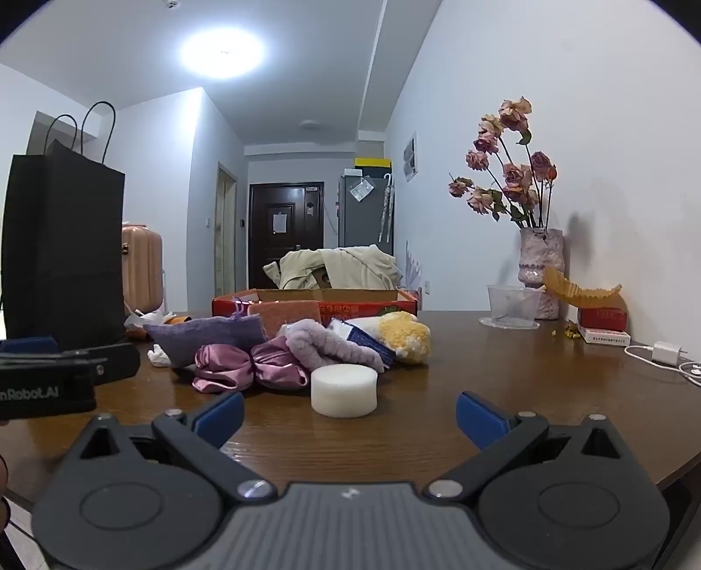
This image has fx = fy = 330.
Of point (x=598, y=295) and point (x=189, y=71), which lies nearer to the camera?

Point (x=598, y=295).

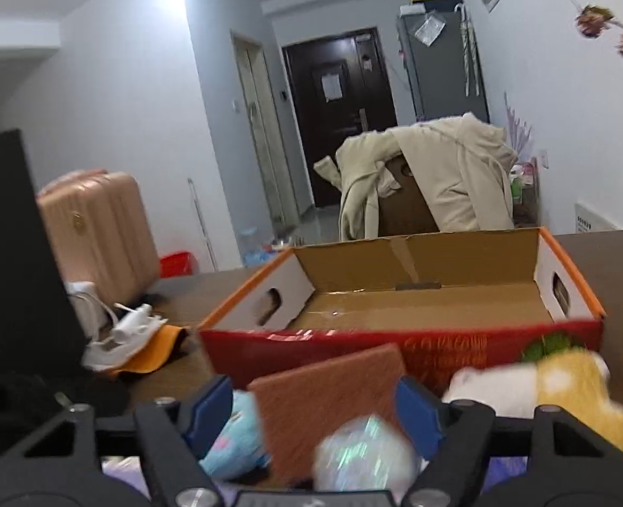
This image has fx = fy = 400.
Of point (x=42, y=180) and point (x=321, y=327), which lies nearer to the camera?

Point (x=321, y=327).

